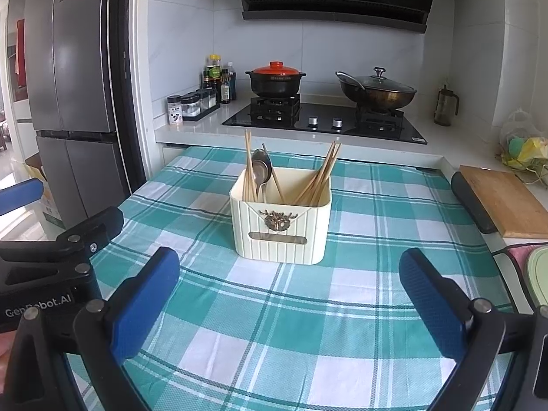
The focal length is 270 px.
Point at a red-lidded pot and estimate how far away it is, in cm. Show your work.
Location: (275, 81)
Endpoints: (252, 90), (300, 72)
Size in the image = sqrt((300 - 252)^2 + (90 - 72)^2) = 51 px
Actual size: about 19.4 cm
Distance = focal length * actual size / size in the image = 270 * 19.4 / 51 = 102.7 cm
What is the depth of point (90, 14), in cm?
63.1
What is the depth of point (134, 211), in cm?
51.7
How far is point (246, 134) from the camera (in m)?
0.469
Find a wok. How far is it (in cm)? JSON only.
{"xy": [376, 91], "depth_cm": 82.7}
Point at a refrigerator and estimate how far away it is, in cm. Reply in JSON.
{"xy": [70, 64], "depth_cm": 74.0}
